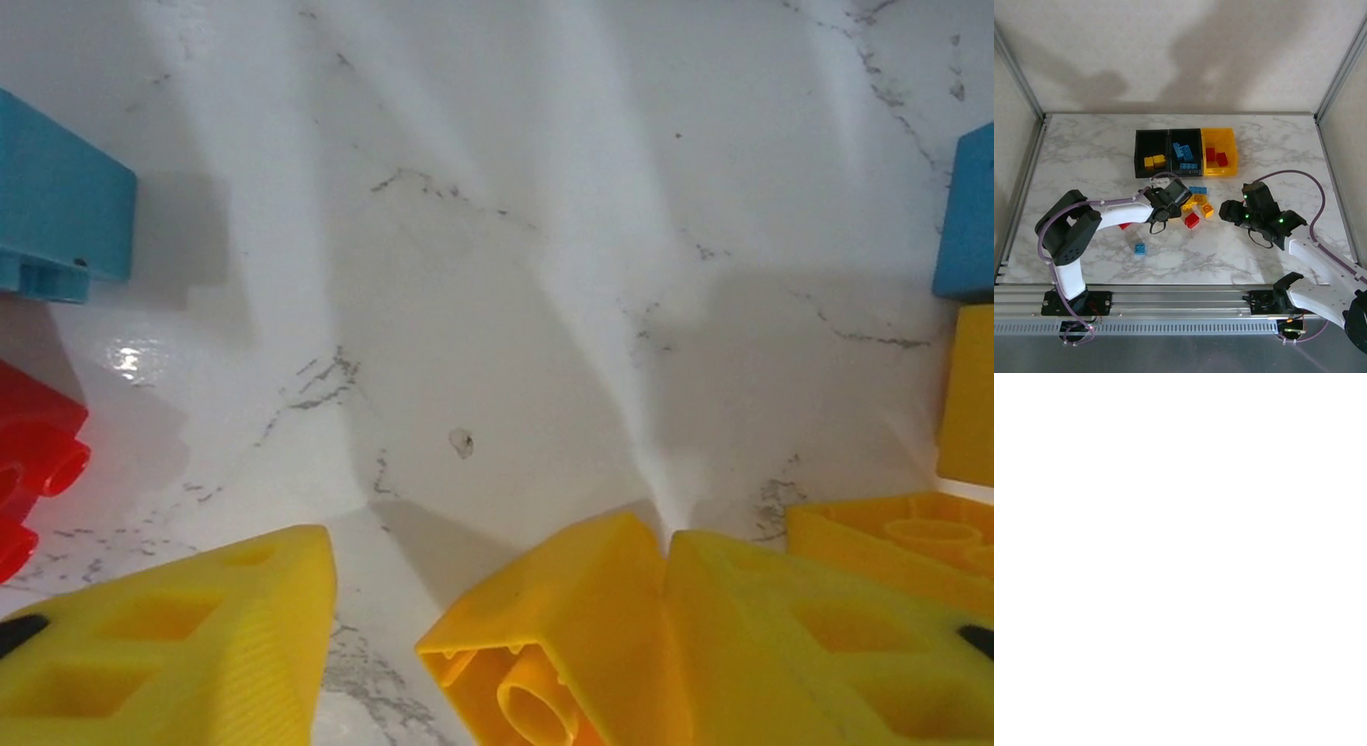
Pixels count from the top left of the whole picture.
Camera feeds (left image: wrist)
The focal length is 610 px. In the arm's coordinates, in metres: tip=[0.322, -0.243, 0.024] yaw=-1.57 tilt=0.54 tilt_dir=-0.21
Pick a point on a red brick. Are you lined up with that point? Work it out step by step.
Red brick: at (31, 469)
Where the gripper would land: (501, 559)
Gap right in the image ≈ -0.069 m
Gap up in the image ≈ 0.015 m
Image right, in the arm's axes = (cos(yaw), sin(yaw)) = (cos(-1.57), sin(-1.57)) = (0.001, -1.000)
Image up, in the arm's axes = (-sin(yaw), cos(yaw)) = (1.000, 0.001)
Move = gap right × image right + gap up × image up = -0.069 × (0.001, -1.000) + 0.015 × (1.000, 0.001) = (0.015, 0.069) m
Goal = tip + move = (0.322, -0.243) + (0.015, 0.069) = (0.337, -0.174) m
Length of the move = √(0.015² + 0.069²) = 0.071 m
Lined up (within 0.02 m)? 0.071 ≥ 0.02, so no
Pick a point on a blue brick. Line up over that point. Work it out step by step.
Blue brick: at (55, 211)
Where the gripper would land: (501, 559)
Gap right in the image ≈ -0.063 m
Gap up in the image ≈ 0.052 m
Image right, in the arm's axes = (cos(yaw), sin(yaw)) = (cos(-1.57), sin(-1.57)) = (0.001, -1.000)
Image up, in the arm's axes = (-sin(yaw), cos(yaw)) = (1.000, 0.001)
Move = gap right × image right + gap up × image up = -0.063 × (0.001, -1.000) + 0.052 × (1.000, 0.001) = (0.052, 0.063) m
Goal = tip + move = (0.322, -0.243) + (0.052, 0.063) = (0.374, -0.180) m
Length of the move = √(0.052² + 0.063²) = 0.082 m
Already lined up (within 0.02 m)? 0.082 ≥ 0.02, so no
